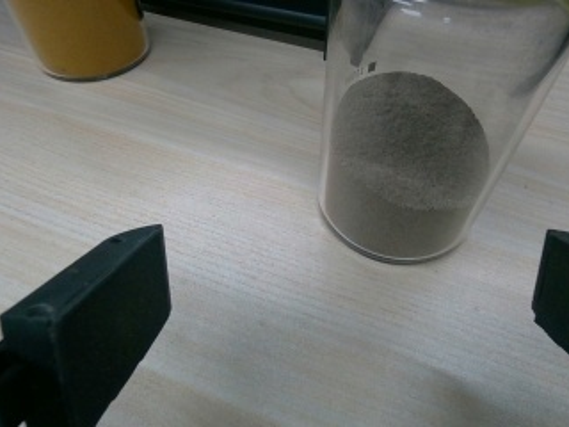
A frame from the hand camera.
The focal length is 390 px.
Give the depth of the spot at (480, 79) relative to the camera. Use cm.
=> about 7.7 cm
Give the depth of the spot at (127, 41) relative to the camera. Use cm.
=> about 20.0 cm
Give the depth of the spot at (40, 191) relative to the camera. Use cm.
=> about 15.6 cm
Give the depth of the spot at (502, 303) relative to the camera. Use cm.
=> about 11.8 cm
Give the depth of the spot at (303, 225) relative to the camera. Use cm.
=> about 14.1 cm
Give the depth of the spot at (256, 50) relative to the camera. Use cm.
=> about 22.3 cm
